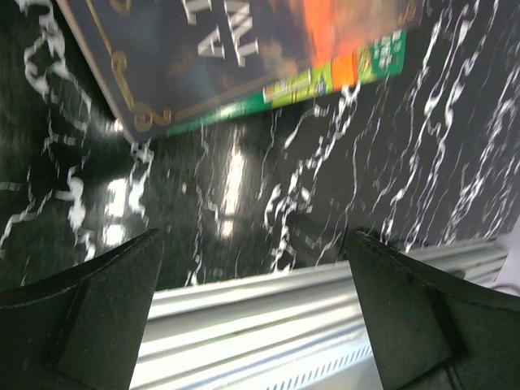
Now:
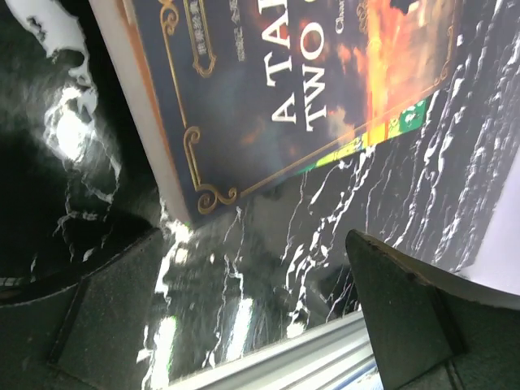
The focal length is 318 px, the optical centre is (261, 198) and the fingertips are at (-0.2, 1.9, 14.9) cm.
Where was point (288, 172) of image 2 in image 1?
[224, 101]
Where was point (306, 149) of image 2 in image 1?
[240, 79]
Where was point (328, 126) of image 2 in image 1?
[263, 61]
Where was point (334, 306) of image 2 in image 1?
[323, 253]
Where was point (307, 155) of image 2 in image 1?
[242, 84]
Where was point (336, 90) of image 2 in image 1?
[267, 27]
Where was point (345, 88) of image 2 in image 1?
[278, 25]
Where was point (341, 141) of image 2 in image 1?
[281, 75]
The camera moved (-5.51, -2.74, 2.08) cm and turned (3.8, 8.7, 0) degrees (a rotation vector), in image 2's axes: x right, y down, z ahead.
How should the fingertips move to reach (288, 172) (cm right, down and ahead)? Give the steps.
Same point in image 1: (224, 101)
Lens distortion: small
Without the rotation = (224, 101) rotated by (-3.8, -8.7, 0) degrees = (175, 121)
Shift in x = 175 - 288 = -113 px
Pixels from centre = 175 - 261 = -86 px
Depth = (focal length * move right - pixels from centre * move ahead) / shift = (318 * (-5.51) - (-86) * 2.08) / (-113) = (-1752.18 - (-178.88)) / (-113) = -1573.3 / (-113) = 13.9 cm
Right of the camera = (x - centre x) * depth / focal length = (288 - 261) * 13.9 / 318 = 1.2 cm
Down from the camera = (y - centre y) * depth / focal length = (172 - 198) * 13.9 / 318 = -1.1 cm
From the fingertips = (right, down, depth) - fingertips = (1.2, -1.1, 13.9) - (-0.2, 1.9, 14.9) = (1.4, -3.0, -1.0) cm
Is that point where the fingertips would close? no
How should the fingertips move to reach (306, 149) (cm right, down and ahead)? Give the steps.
Same point in image 1: (240, 79)
Lens distortion: small
Without the rotation = (240, 79) rotated by (-3.8, -8.7, 0) degrees = (192, 100)
Shift in x = 192 - 306 = -114 px
Pixels from centre = 192 - 261 = -69 px
Depth = (focal length * move right - pixels from centre * move ahead) / shift = (318 * (-5.51) - (-69) * 2.08) / (-114) = (-1752.18 - (-143.52)) / (-114) = -1608.66 / (-114) = 14.1 cm
Right of the camera = (x - centre x) * depth / focal length = (306 - 261) * 14.1 / 318 = 2.0 cm
Down from the camera = (y - centre y) * depth / focal length = (149 - 198) * 14.1 / 318 = -2.2 cm
From the fingertips = (right, down, depth) - fingertips = (2.0, -2.2, 14.1) - (-0.2, 1.9, 14.9) = (2.2, -4.1, -0.8) cm
Is that point where the fingertips would close? no
